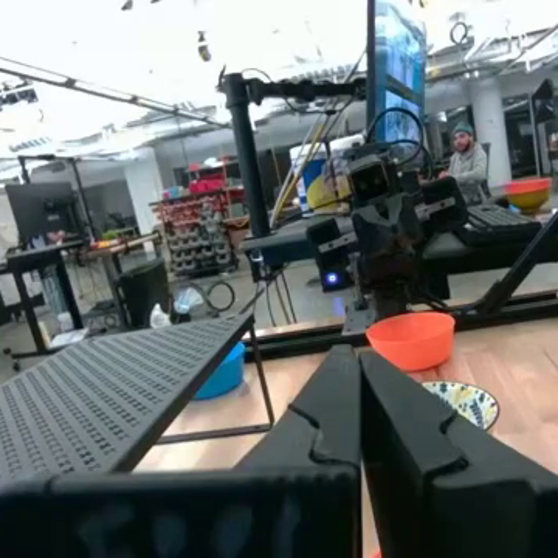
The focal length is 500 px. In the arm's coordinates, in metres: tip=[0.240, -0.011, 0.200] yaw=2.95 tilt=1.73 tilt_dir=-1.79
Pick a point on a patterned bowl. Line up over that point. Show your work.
Patterned bowl: at (465, 397)
Spot straight below the gripper: below the picture
Offset right in the picture ≈ 0.086 m
Offset up in the picture ≈ 0.300 m
Picture right, in the arm's axes = (cos(yaw), sin(yaw)) = (cos(2.95), sin(2.95)) = (-0.982, 0.190)
Picture up, in the arm's axes = (-sin(yaw), cos(yaw)) = (-0.190, -0.982)
Move = offset right * picture right + offset up * picture up = 0.086 * (-0.982, 0.190) + 0.300 * (-0.190, -0.982) = (-0.141, -0.278) m
New position = tip + move = (0.240, -0.011) + (-0.141, -0.278) = (0.099, -0.289) m
Length of the move = sqrt((-0.141)^2 + (-0.278)^2) = 0.312 m
Lined up before moving (within 0.02 m)? 0.312 >= 0.02, so no
